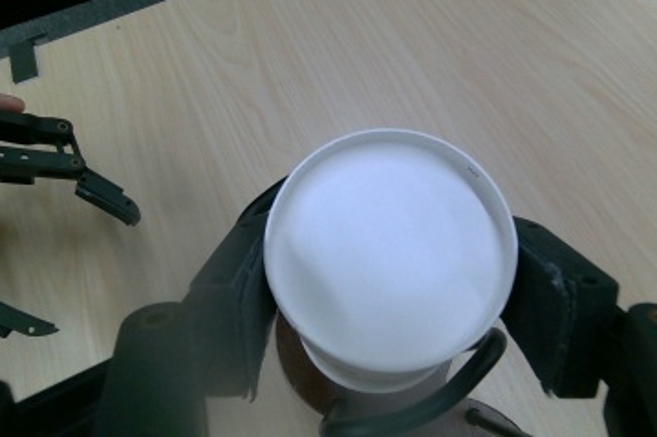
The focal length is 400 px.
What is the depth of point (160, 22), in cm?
35.9
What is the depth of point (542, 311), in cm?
8.0
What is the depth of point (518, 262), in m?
0.087
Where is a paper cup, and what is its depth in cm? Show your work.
Position in the image: (390, 240)
Opposite edges: (288, 317), (495, 184)
Size in pixels = √((495 − 288)² + (317 − 184)²) = 246 px
Real size ≈ 5.2 cm
Distance from the camera = focal length × real size ÷ size in pixels = 400 × 5.2 ÷ 246 = 8.5 cm
